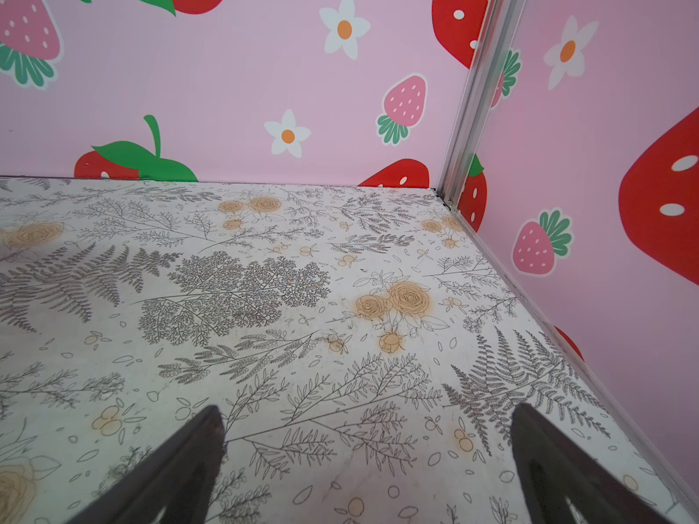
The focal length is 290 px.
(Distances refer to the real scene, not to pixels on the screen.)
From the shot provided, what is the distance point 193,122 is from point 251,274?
0.821 ft

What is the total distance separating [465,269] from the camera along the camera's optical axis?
321 mm

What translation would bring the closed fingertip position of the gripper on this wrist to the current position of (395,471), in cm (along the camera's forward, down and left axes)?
(8.0, 6.7, -2.3)

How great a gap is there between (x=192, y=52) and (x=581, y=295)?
513 mm

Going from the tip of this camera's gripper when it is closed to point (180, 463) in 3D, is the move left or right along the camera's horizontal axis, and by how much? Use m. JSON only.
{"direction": "left", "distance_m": 0.047}

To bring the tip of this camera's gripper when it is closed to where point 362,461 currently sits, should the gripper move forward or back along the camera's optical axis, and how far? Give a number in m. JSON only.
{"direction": "forward", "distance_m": 0.082}

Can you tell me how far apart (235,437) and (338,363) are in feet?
0.256

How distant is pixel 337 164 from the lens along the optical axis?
0.470 metres

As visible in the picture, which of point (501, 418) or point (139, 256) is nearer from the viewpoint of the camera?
point (501, 418)

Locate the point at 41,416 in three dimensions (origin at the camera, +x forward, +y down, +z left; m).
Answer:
(0.184, 0.084, 0.178)

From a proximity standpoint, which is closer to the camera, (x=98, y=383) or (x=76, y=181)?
(x=98, y=383)

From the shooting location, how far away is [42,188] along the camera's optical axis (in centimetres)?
36.2

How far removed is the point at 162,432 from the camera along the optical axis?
0.597ft

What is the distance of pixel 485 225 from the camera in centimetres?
44.5

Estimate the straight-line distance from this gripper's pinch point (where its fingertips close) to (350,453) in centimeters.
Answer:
10.4

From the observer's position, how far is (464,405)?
20.7 centimetres

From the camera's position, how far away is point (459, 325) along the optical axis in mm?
262

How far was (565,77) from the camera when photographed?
296mm

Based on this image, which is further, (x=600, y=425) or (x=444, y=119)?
(x=444, y=119)

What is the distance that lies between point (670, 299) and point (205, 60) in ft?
1.725

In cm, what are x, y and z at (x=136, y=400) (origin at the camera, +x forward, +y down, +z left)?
(19.4, 8.1, 13.2)

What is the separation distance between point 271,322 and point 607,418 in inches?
10.41

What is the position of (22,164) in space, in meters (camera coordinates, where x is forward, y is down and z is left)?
(0.403, -0.118, 0.419)

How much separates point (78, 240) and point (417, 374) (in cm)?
33.8

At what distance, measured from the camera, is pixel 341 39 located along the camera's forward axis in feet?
1.234

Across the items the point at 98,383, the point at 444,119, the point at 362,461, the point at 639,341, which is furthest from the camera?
the point at 444,119

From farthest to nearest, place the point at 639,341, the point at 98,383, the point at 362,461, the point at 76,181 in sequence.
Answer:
1. the point at 76,181
2. the point at 639,341
3. the point at 98,383
4. the point at 362,461
